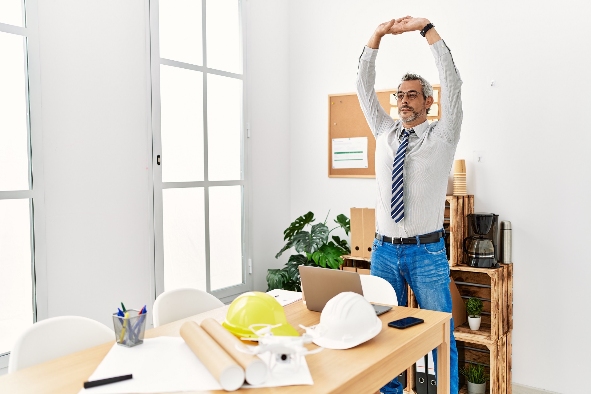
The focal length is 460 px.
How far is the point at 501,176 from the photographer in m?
2.99

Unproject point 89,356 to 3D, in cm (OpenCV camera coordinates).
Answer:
(-63, 48, 139)

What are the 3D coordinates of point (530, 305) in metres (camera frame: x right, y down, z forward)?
(1.48, 0.69, 2.90)

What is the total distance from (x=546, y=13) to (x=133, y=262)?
2952 mm

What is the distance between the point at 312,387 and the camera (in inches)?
44.8

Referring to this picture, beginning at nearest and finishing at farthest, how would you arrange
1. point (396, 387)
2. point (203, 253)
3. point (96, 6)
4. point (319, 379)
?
point (319, 379) < point (396, 387) < point (96, 6) < point (203, 253)

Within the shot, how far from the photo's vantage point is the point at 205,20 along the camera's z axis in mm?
3287

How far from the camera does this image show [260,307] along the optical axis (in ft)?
4.67

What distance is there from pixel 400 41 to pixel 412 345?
8.21 ft

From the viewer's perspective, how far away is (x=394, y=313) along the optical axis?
178 cm

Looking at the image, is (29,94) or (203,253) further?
(203,253)

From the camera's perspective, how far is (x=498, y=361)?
8.95ft

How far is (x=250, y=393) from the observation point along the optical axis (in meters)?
1.11

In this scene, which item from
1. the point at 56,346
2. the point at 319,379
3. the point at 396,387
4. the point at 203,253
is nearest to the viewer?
the point at 319,379

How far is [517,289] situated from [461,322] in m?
0.42

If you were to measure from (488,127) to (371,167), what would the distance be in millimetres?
890

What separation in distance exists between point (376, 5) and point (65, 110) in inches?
91.8

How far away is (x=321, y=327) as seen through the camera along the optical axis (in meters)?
1.43

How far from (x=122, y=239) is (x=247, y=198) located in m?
1.13

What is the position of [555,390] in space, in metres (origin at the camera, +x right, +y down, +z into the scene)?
(1.60, 1.19, 2.83)

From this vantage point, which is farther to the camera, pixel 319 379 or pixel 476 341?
pixel 476 341

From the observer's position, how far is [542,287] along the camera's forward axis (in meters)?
2.86

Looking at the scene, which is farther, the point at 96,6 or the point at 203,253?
the point at 203,253
